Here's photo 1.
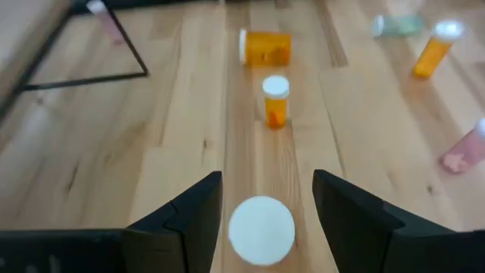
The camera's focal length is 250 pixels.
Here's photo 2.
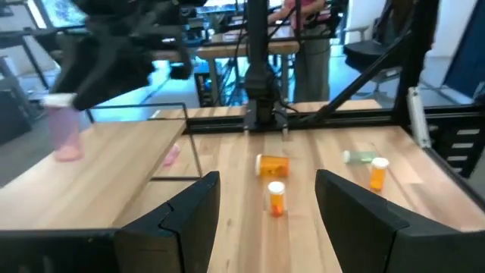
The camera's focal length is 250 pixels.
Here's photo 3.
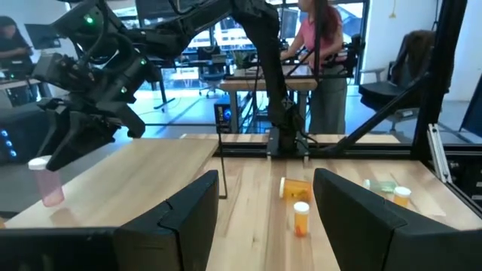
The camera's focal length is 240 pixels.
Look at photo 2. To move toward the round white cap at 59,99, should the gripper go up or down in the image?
Up.

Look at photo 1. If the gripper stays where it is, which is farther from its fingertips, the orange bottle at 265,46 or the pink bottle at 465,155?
The orange bottle.

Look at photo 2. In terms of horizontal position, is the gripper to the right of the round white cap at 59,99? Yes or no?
Yes.

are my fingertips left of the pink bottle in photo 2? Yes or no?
No.

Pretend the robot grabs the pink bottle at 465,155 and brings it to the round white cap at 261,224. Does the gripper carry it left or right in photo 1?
Left.

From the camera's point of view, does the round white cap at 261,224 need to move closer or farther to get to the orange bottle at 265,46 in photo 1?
Farther.

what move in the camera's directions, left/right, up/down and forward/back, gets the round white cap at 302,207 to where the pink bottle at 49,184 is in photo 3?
Left by 0.349 meters, up by 0.065 meters, back by 0.128 meters.

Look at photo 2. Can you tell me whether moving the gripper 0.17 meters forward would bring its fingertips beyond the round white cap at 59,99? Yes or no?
Yes.

